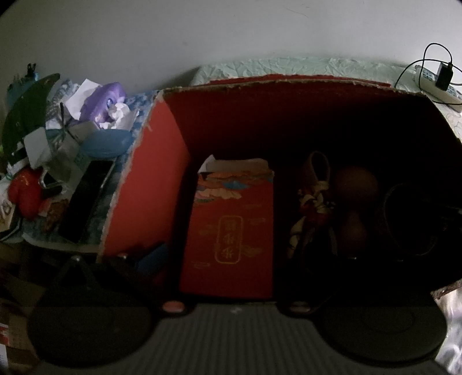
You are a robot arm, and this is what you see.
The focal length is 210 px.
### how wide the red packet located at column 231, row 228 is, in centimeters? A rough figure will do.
about 8 cm

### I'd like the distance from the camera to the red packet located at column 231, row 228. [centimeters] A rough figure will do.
about 19 cm

